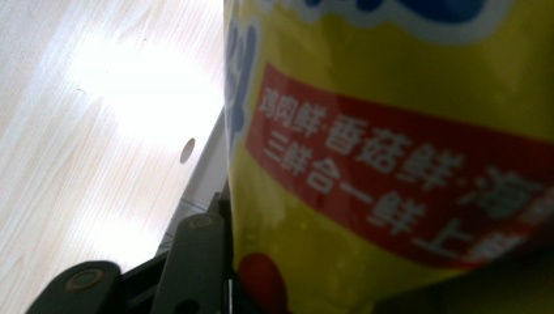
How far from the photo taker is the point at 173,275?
0.210 ft

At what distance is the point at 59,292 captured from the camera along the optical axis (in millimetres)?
60

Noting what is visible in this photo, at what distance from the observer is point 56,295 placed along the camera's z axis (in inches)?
2.34

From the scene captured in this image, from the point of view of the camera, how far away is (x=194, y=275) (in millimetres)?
64

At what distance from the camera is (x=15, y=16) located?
15.7cm

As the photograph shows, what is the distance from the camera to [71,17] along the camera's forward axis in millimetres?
190

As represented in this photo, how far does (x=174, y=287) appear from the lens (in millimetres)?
61

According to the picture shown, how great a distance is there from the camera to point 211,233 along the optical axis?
0.08 metres
